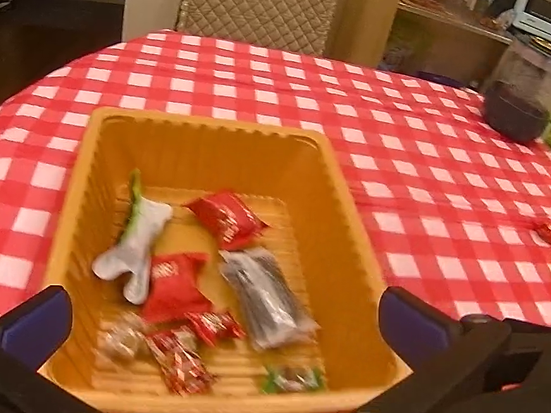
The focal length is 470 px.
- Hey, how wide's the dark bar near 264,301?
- 3.8 centimetres.
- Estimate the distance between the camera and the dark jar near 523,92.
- 63.4 centimetres.
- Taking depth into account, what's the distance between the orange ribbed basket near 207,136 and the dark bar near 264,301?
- 16.2 centimetres.
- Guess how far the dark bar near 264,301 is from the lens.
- 32.2 centimetres.
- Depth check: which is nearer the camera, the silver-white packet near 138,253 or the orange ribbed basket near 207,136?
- The silver-white packet.
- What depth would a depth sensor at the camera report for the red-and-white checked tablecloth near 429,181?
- 52.7 centimetres.
